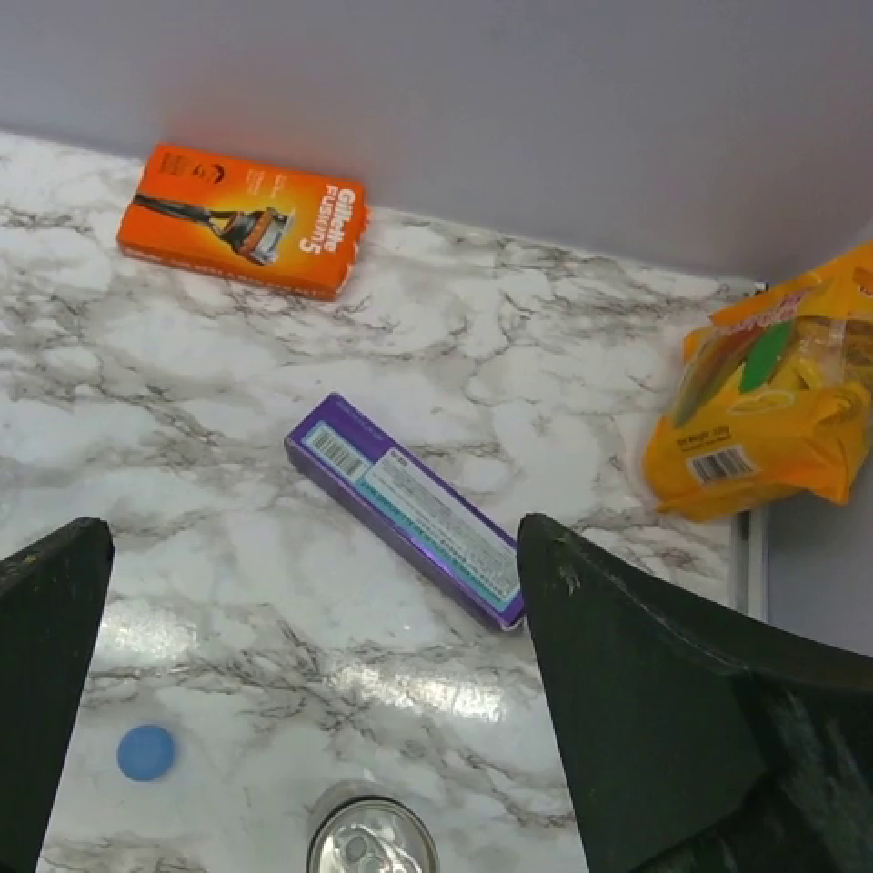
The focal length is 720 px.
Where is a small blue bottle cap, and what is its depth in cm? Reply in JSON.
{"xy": [146, 750], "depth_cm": 43.8}
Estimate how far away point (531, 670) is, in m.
0.467
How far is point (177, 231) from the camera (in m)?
0.555
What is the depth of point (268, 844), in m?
0.425
